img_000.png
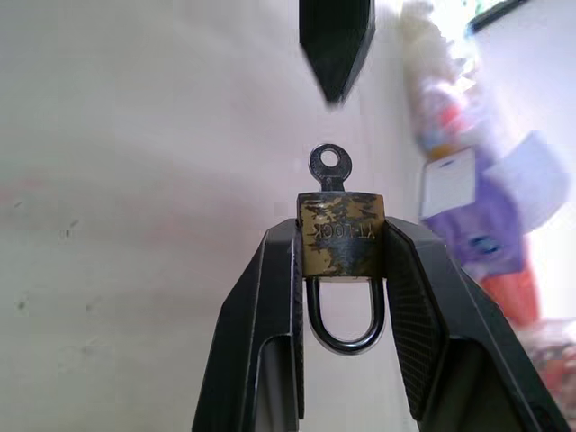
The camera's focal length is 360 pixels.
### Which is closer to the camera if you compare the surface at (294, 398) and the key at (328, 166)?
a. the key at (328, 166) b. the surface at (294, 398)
b. the surface at (294, 398)

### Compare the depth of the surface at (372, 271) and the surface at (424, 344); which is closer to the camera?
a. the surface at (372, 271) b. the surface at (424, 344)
b. the surface at (424, 344)

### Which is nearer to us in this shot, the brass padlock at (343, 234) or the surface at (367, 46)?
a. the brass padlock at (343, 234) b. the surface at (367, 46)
a. the brass padlock at (343, 234)

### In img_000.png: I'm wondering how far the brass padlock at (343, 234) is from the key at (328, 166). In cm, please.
2.3 centimetres.

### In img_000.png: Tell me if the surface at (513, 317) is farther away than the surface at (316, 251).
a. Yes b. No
a. Yes

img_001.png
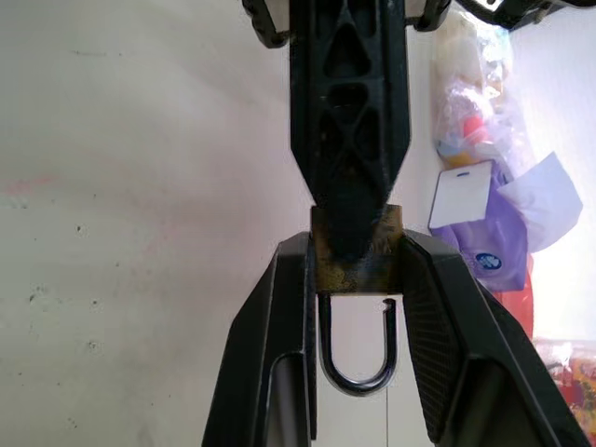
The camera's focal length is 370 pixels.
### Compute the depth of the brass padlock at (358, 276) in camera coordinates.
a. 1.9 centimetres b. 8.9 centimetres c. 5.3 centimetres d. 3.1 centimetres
b. 8.9 centimetres

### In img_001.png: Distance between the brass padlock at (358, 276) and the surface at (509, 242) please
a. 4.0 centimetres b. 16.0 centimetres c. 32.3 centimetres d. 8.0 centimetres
c. 32.3 centimetres

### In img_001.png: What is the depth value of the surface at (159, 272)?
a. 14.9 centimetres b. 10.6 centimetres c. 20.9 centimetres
a. 14.9 centimetres

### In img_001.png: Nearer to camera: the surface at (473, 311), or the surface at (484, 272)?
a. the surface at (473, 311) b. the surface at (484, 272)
a. the surface at (473, 311)

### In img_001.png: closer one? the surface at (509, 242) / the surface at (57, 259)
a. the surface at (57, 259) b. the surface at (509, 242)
a. the surface at (57, 259)

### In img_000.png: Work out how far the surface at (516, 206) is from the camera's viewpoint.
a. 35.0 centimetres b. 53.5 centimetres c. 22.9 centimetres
a. 35.0 centimetres

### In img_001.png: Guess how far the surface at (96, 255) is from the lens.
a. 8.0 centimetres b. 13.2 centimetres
b. 13.2 centimetres

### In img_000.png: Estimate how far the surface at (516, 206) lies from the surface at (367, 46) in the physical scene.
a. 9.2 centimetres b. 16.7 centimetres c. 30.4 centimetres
c. 30.4 centimetres

